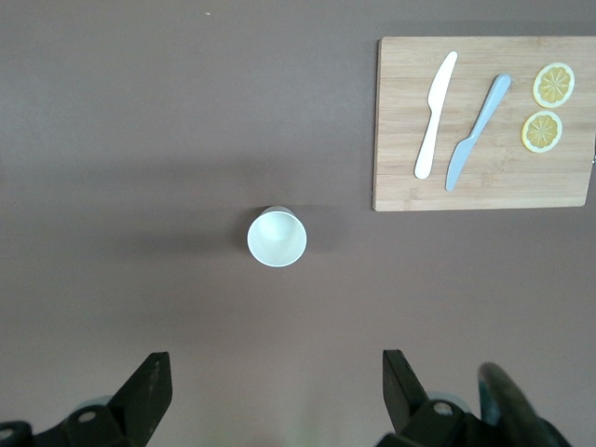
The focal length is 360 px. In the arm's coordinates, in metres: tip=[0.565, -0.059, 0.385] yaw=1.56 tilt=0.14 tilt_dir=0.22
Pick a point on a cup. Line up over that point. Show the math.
Cup: at (276, 237)
Going straight down, the gripper lands at: (281, 211)
Offset right in the picture ~ -0.009 m
Offset up in the picture ~ -0.051 m
Picture right, in the arm's axes = (cos(yaw), sin(yaw)) = (cos(1.56), sin(1.56)) = (0.011, 1.000)
Picture up, in the arm's axes = (-sin(yaw), cos(yaw)) = (-1.000, 0.011)
Move = offset right * picture right + offset up * picture up = -0.009 * (0.011, 1.000) + (-0.051) * (-1.000, 0.011) = (0.051, -0.010) m
Goal = tip + move = (0.565, -0.059) + (0.051, -0.010) = (0.616, -0.069) m
Distance to move = sqrt(0.051**2 + (-0.010)**2) = 0.052 m
Lined up to begin with (within 0.02 m)? 0.052 >= 0.02, so no
